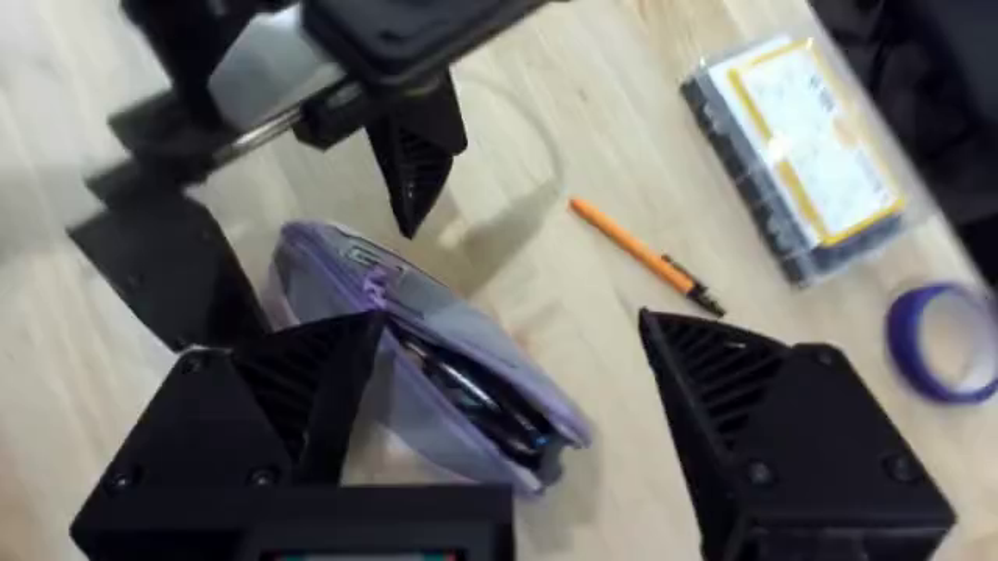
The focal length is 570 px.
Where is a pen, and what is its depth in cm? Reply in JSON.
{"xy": [640, 251], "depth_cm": 43.4}
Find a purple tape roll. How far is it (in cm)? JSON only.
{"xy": [944, 334], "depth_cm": 46.6}
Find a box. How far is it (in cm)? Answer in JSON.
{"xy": [796, 142], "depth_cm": 45.0}
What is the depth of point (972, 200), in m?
1.68
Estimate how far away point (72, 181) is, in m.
0.37
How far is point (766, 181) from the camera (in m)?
0.44
